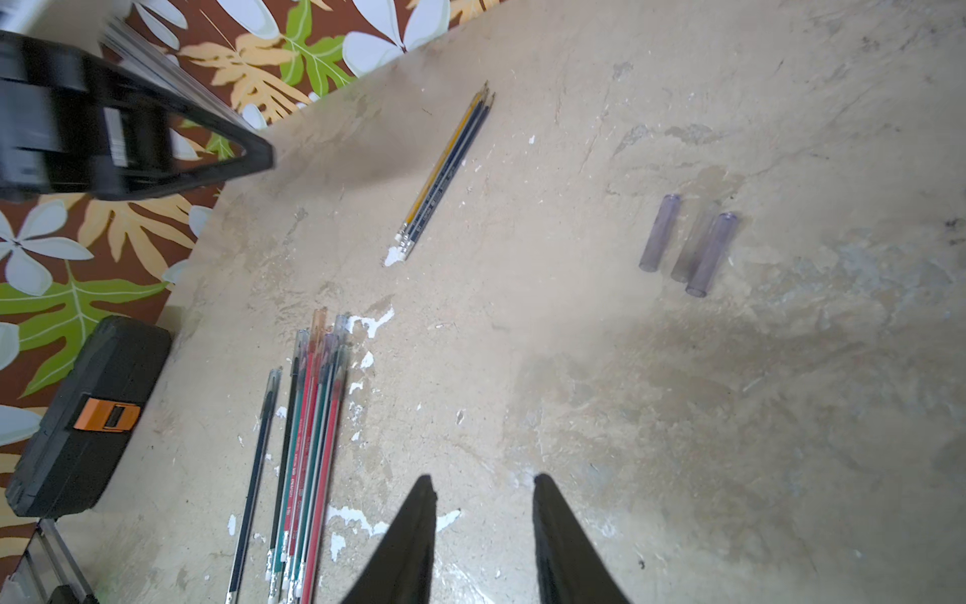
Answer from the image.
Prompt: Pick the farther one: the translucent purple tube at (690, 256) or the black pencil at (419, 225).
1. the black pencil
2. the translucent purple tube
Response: 1

